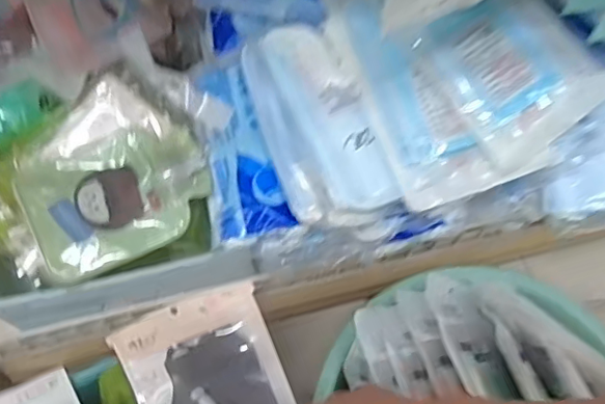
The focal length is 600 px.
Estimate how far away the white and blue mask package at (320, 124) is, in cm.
55.0
